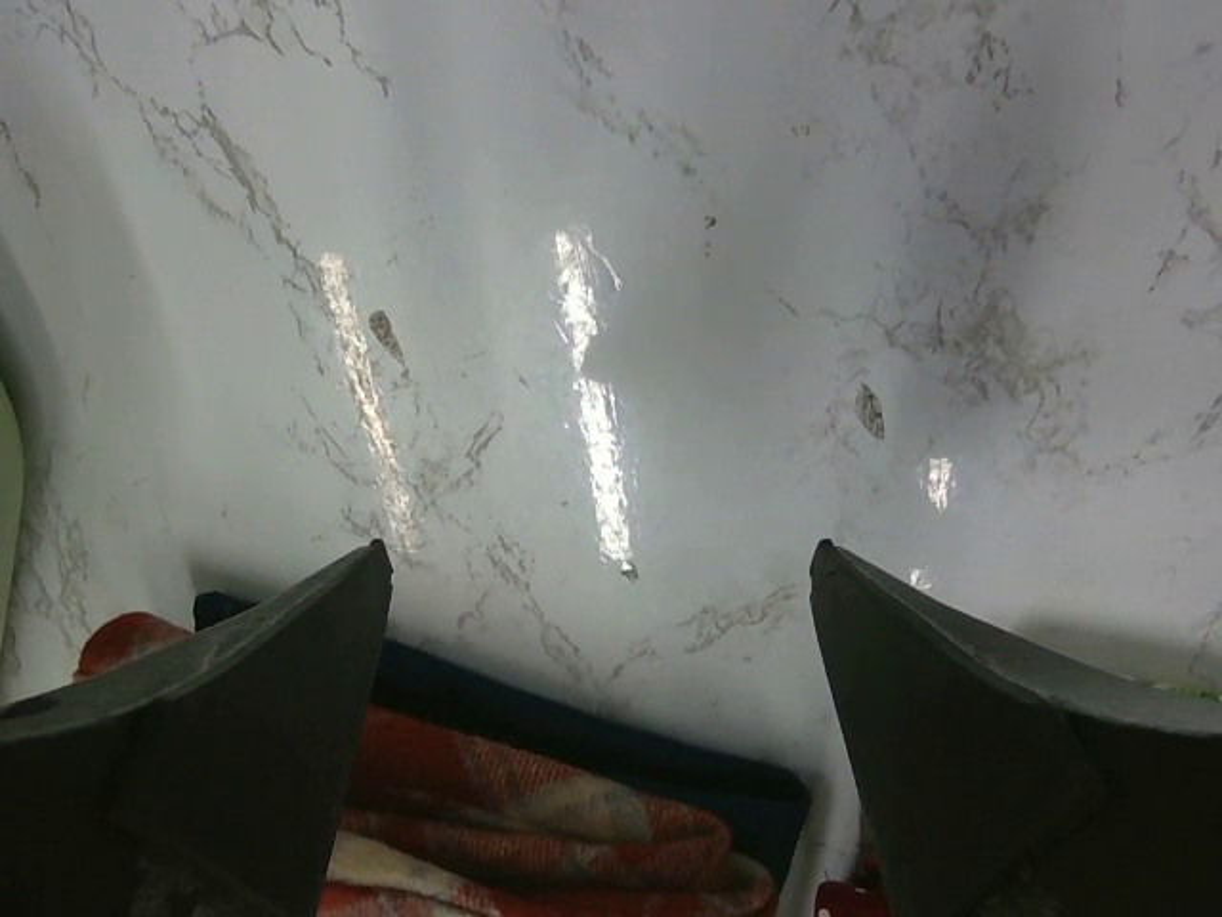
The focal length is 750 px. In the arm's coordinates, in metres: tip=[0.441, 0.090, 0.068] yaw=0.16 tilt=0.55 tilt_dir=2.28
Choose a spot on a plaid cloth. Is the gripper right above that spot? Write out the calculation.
Plaid cloth: pixel (461, 822)
Going straight down, the gripper lands at: (661, 463)
Error right in the picture ≈ -0.047 m
Error up in the picture ≈ -0.105 m
Picture right, in the arm's axes = (cos(yaw), sin(yaw)) = (cos(0.16), sin(0.16)) = (0.987, 0.159)
Picture up, in the arm's axes = (-sin(yaw), cos(yaw)) = (-0.159, 0.987)
Move = error right × picture right + error up × picture up = -0.047 × (0.987, 0.159) + (-0.105) × (-0.159, 0.987) = (-0.030, -0.111) m
Target = tip + move = (0.441, 0.090) + (-0.030, -0.111) = (0.411, -0.021) m
Distance to move = √((-0.030)² + (-0.111)²) = 0.115 m
Lined up (within 0.02 m)? 0.115 ≥ 0.02, so no
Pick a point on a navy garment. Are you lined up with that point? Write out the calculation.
Navy garment: pixel (760, 801)
Going straight down, the gripper lands at: (661, 463)
Error right in the picture ≈ 0.035 m
Error up in the picture ≈ -0.103 m
Picture right, in the arm's axes = (cos(yaw), sin(yaw)) = (cos(0.16), sin(0.16)) = (0.987, 0.159)
Picture up, in the arm's axes = (-sin(yaw), cos(yaw)) = (-0.159, 0.987)
Move = error right × picture right + error up × picture up = 0.035 × (0.987, 0.159) + (-0.103) × (-0.159, 0.987) = (0.051, -0.096) m
Target = tip + move = (0.441, 0.090) + (0.051, -0.096) = (0.492, -0.006) m
Distance to move = √(0.051² + (-0.096)²) = 0.109 m
Lined up (within 0.02 m)? 0.109 ≥ 0.02, so no
